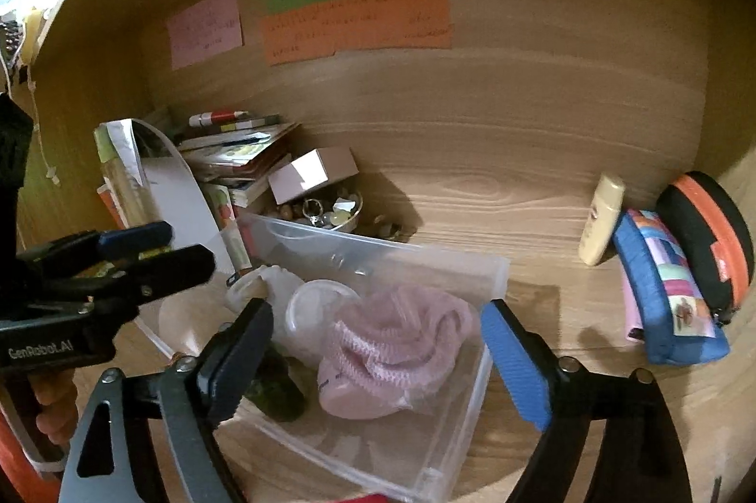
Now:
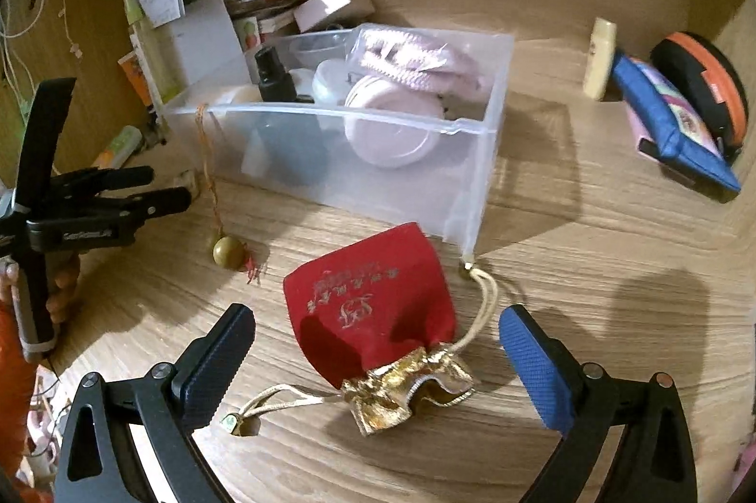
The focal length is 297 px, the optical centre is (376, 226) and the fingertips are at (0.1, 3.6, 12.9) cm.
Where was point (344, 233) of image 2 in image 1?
[323, 479]
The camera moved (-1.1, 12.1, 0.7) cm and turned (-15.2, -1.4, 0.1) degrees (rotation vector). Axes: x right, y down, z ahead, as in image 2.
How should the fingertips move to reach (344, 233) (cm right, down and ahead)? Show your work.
In image 1: (323, 479)
Lens distortion: too large to triangulate
Estimated depth ~ 17.2 cm
Right of the camera = (x - centre x) * depth / focal length = (344 - 376) * 17.2 / 297 = -1.9 cm
Down from the camera = (y - centre y) * depth / focal length = (233 - 226) * 17.2 / 297 = 0.4 cm
Offset = (right, down, depth) - fingertips = (-1.9, 0.4, 17.2) - (0.1, 3.6, 12.9) = (-2.0, -3.2, 4.3) cm
Between the fingers? no
